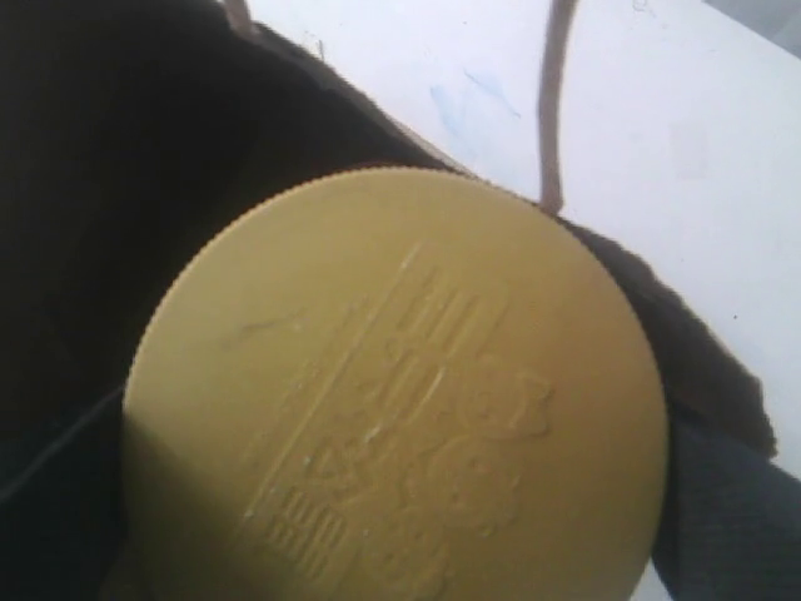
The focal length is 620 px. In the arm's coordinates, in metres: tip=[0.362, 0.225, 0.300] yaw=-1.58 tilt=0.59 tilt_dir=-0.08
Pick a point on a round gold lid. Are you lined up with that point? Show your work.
Round gold lid: pixel (493, 385)
Where the gripper would land: (369, 426)
Offset right in the image ≈ 0.007 m
Offset up in the image ≈ 0.010 m
Image right, in the arm's axes = (cos(yaw), sin(yaw)) = (cos(-1.58), sin(-1.58)) = (-0.009, -1.000)
Image up, in the arm's axes = (-sin(yaw), cos(yaw)) = (1.000, -0.009)
Move = offset right · image right + offset up · image up = 0.007 · (-0.009, -1.000) + 0.010 · (1.000, -0.009) = (0.010, -0.007) m
New position = tip + move = (0.362, 0.225) + (0.010, -0.007) = (0.372, 0.218) m
Length of the move = √(0.010² + (-0.007)²) = 0.012 m
Lined up (within 0.02 m)? 0.012 < 0.02, so yes
